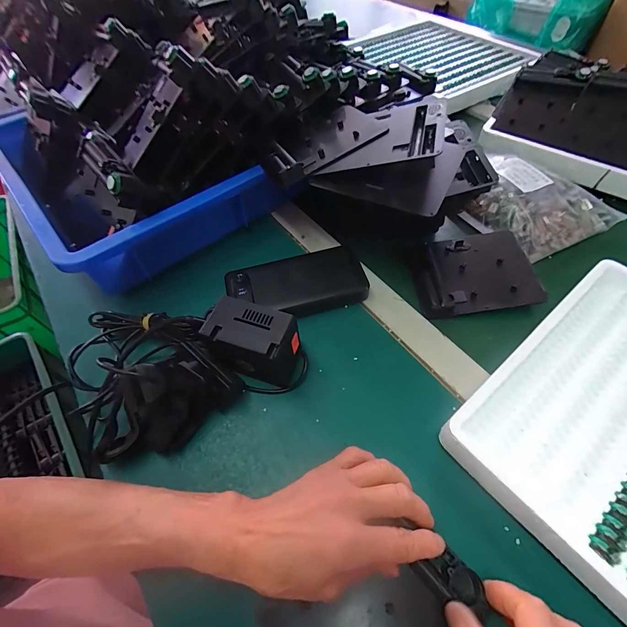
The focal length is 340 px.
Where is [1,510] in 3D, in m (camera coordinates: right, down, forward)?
(-0.222, 0.139, 0.238)

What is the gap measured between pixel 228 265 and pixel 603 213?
0.497m

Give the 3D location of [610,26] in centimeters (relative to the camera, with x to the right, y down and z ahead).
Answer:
(125.1, -120.8, 141.3)

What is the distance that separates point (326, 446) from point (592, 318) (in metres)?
0.297

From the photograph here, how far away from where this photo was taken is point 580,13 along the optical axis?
1.442 meters

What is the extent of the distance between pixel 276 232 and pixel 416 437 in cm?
30.9

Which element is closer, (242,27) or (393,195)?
(393,195)

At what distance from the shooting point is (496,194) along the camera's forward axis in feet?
1.469

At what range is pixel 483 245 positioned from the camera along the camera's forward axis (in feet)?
1.368

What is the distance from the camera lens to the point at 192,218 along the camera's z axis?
37.7 centimetres

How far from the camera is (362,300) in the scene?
384 mm

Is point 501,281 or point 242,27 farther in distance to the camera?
point 242,27

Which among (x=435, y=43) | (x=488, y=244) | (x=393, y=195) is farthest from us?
(x=435, y=43)

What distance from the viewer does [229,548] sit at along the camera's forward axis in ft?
0.732

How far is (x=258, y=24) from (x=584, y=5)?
1.823 m

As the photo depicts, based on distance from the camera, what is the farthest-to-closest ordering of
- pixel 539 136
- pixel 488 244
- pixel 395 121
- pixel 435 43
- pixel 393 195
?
pixel 435 43 → pixel 539 136 → pixel 488 244 → pixel 395 121 → pixel 393 195

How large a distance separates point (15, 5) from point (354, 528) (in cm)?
99.5

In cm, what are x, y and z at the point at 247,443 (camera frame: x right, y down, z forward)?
(-6.0, 11.9, 30.7)

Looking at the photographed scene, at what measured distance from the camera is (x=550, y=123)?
1.634ft

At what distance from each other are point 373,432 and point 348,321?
123mm

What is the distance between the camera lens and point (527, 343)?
310 millimetres

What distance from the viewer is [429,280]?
39.4 centimetres

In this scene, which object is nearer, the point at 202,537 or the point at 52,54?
the point at 202,537
